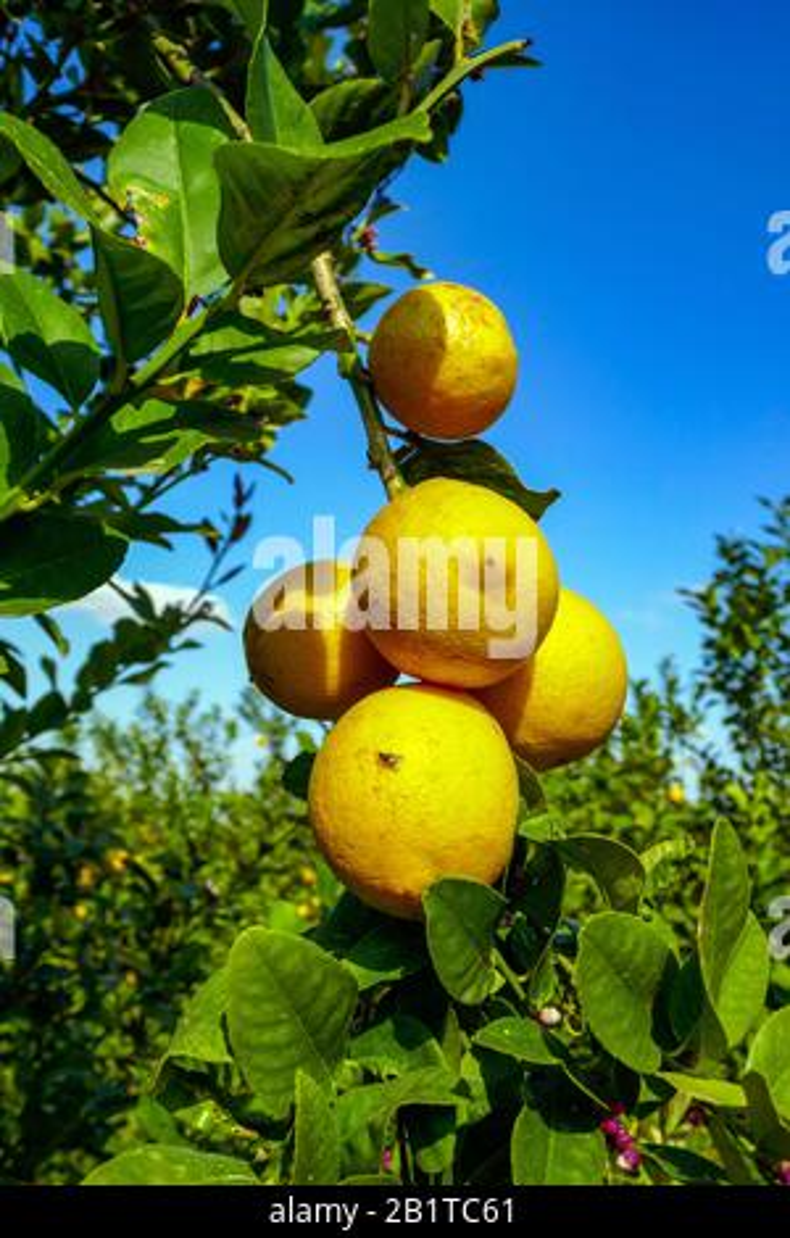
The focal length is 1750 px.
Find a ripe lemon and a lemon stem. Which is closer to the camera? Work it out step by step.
Ripe lemon: at (414, 796), depth ≈ 54.7 cm
Lemon stem: at (356, 375), depth ≈ 60.7 cm
Compare the depths: 54.7 < 60.7
Closer: ripe lemon
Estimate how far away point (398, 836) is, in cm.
54.6
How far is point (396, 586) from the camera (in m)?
0.57
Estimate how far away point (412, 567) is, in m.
0.56
